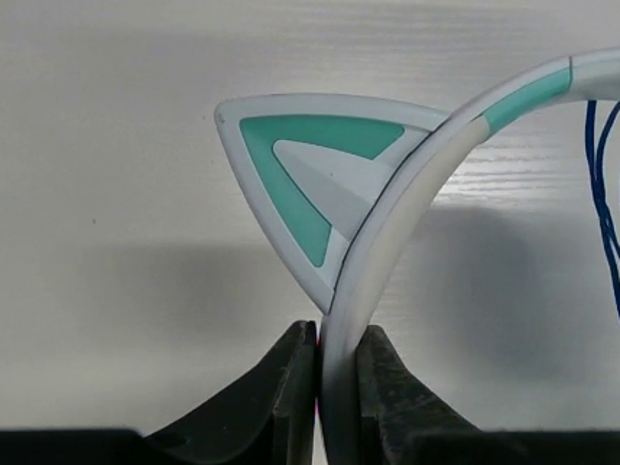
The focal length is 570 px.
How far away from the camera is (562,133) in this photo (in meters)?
0.26

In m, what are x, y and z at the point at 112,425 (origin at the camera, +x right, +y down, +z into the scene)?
(-0.076, 0.074, 0.218)

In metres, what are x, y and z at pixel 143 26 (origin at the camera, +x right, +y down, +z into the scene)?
(-0.066, -0.082, 0.237)

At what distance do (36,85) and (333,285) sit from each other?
0.17 m

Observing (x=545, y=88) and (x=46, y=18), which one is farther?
(x=46, y=18)

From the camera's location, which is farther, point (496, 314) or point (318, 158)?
point (496, 314)

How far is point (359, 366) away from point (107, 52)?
0.595ft

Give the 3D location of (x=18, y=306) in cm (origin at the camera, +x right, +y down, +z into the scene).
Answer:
(-10.9, 2.8, 21.9)

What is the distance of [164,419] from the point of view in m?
0.22

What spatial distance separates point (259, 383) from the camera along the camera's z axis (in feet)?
0.33

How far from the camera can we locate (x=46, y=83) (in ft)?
0.76

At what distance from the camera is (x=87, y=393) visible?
0.22 m

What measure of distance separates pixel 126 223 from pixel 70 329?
0.05m

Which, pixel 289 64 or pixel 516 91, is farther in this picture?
pixel 289 64

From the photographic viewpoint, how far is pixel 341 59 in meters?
0.25

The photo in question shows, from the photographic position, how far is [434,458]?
0.03 meters

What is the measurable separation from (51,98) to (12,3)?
0.128 feet

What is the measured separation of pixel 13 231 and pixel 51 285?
0.02m

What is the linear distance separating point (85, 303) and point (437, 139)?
157 mm

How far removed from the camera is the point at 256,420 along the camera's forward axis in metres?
0.08

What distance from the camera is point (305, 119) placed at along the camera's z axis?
4.98 inches
